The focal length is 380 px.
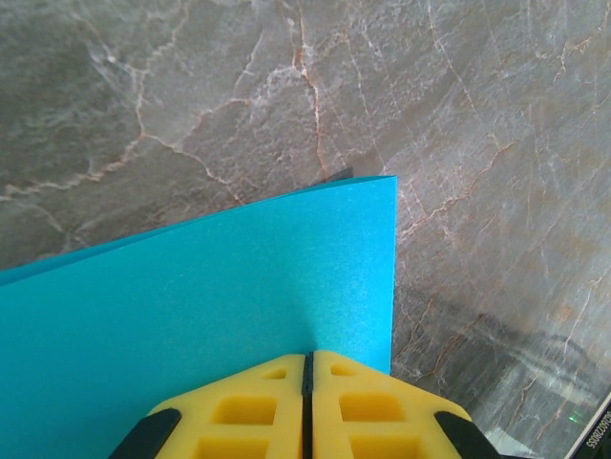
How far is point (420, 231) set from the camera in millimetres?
107

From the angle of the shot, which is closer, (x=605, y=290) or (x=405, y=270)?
(x=405, y=270)

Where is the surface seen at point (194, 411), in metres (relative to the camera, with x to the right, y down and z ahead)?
(-0.018, 0.031, 0.063)

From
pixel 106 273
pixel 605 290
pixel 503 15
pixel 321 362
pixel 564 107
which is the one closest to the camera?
pixel 106 273

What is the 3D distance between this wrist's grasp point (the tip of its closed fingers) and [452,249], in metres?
0.06

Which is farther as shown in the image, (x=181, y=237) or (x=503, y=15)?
(x=503, y=15)

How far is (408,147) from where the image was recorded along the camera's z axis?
3.73 inches

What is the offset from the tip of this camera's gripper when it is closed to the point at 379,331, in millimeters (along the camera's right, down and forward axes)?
(20, -7, 8)

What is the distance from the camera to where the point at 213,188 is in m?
0.07

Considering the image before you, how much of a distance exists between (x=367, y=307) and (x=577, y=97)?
0.402 feet

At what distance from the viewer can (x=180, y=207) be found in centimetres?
6.5

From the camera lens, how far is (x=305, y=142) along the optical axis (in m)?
0.08

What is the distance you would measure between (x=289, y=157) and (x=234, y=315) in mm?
33

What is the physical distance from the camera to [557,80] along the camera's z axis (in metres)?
0.13

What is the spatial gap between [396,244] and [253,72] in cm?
5.9

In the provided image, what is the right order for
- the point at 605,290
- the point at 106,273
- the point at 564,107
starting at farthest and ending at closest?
the point at 605,290, the point at 564,107, the point at 106,273

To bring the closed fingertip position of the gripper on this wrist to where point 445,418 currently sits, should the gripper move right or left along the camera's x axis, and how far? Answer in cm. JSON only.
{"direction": "right", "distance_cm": 2.2}

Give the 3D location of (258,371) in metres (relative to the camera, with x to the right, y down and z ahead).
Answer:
(-0.009, 0.029, 0.078)

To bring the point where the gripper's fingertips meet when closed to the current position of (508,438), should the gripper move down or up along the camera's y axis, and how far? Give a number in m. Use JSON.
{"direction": "down", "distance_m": 0.077}

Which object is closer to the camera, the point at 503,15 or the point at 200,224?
the point at 200,224

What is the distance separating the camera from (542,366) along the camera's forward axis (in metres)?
0.20

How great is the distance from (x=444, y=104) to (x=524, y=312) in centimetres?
11.6

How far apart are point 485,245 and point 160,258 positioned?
0.364 ft

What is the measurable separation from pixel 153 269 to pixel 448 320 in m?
0.10

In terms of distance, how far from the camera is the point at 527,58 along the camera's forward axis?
116mm

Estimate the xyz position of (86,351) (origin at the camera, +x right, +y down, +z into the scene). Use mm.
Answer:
(-35, 20, 60)

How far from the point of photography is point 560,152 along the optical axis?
0.15m
